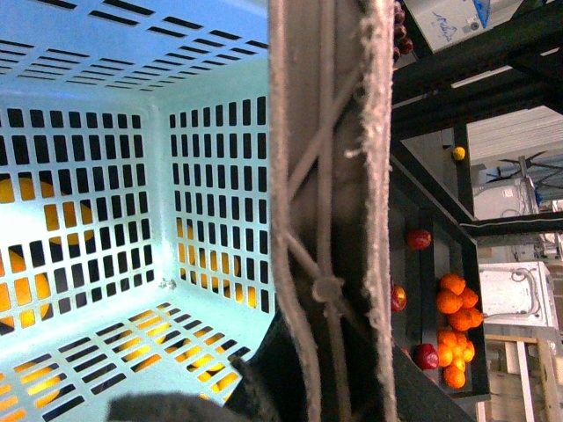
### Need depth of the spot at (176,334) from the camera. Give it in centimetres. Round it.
31 cm

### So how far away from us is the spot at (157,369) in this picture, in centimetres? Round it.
27 cm

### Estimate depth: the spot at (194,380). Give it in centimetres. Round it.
26 cm

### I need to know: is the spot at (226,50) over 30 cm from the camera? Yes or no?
no

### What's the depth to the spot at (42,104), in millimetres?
265 mm

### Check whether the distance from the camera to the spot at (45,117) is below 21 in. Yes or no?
yes

